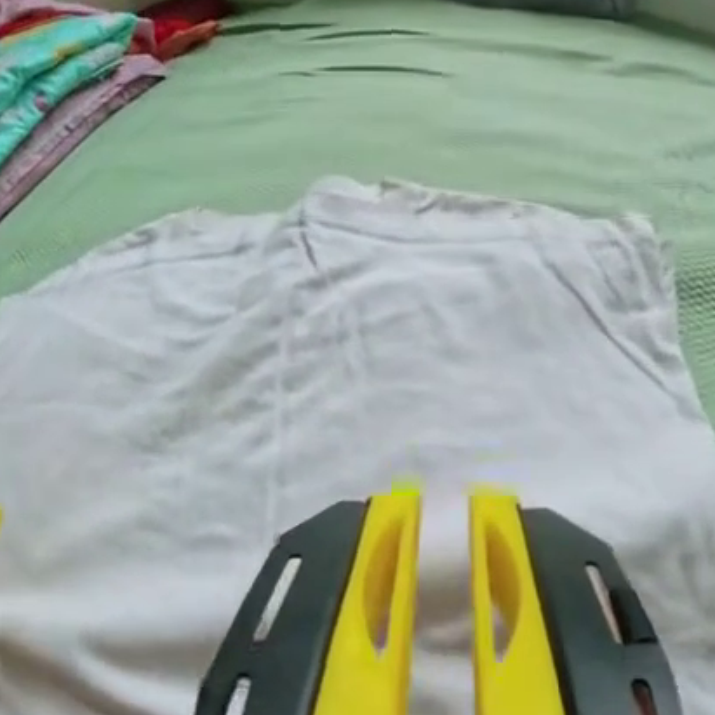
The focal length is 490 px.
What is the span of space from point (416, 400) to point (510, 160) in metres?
0.243

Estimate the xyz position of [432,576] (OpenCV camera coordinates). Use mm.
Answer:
(28, 82, 170)

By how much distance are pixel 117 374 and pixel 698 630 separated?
31.3 centimetres

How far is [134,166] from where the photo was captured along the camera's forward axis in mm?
491

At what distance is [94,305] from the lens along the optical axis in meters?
0.311

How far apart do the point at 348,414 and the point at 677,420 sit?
0.522 ft

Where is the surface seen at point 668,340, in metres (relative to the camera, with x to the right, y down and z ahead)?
(0.168, -0.019, 0.235)

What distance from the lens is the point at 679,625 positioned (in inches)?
5.17

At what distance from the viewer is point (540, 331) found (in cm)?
25.0

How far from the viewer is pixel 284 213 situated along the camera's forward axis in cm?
34.7

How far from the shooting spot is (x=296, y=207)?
34.4 centimetres

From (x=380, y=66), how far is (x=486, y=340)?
476 millimetres

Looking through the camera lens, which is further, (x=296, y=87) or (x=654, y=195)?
(x=296, y=87)

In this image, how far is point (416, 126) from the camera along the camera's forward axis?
429mm

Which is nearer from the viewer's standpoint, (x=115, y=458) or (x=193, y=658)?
(x=193, y=658)

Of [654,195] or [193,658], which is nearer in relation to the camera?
[193,658]

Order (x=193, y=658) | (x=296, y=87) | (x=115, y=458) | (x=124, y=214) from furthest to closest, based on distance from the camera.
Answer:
1. (x=296, y=87)
2. (x=124, y=214)
3. (x=115, y=458)
4. (x=193, y=658)

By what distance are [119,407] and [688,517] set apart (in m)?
0.283

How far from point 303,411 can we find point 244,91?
512mm

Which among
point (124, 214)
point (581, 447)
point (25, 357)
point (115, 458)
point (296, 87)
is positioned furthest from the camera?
point (296, 87)

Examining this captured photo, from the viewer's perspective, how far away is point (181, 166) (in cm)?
45.6

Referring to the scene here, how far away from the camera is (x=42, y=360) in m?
0.292

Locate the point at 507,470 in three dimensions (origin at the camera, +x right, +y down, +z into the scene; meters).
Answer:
(0.065, 0.048, 0.201)
